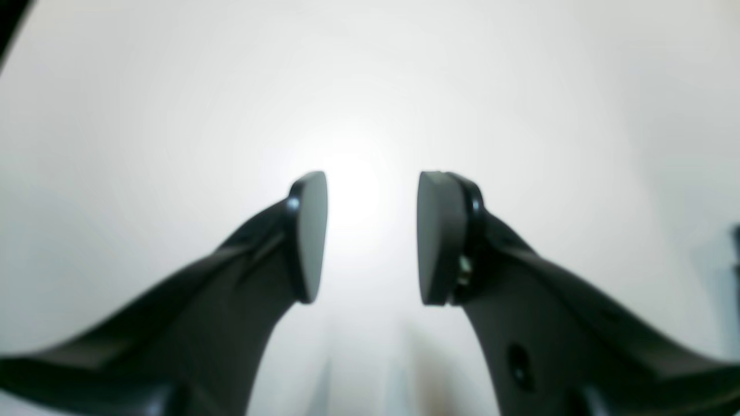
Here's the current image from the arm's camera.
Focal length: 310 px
Relative to the camera, the spot at (297, 95) is deeper than the spot at (536, 234) by 1.7 inches.
Judging by eye, the spot at (671, 171) is 9.7 inches from the camera.
Of the spot at (209, 19) and the spot at (30, 323), the lower depth value goes to the spot at (30, 323).
The spot at (671, 171) and the spot at (209, 19) are 16.8 inches apart.
Straight-line distance, the spot at (679, 244) to the spot at (536, 234): 4.1 inches.
From where the picture was taken, the spot at (697, 254) is about 8.7 inches away.
The z-distance from the camera to the spot at (679, 244) is 8.9 inches.
